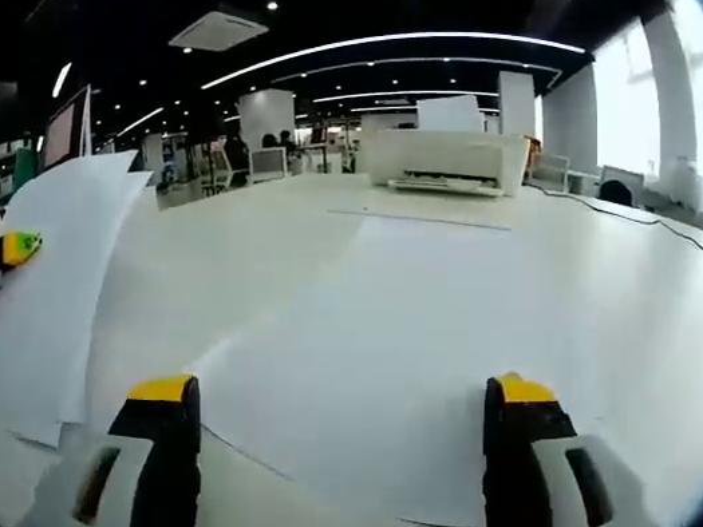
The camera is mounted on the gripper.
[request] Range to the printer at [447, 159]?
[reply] I'd estimate 0.64 m.
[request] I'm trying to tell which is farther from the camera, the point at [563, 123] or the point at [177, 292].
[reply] The point at [563, 123] sits farther back.
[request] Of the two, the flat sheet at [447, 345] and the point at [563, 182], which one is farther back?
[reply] The point at [563, 182] is the farther one.
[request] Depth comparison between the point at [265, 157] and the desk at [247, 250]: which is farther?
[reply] Looks like the point at [265, 157].
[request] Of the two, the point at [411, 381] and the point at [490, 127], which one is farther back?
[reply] The point at [490, 127] is the farther one.
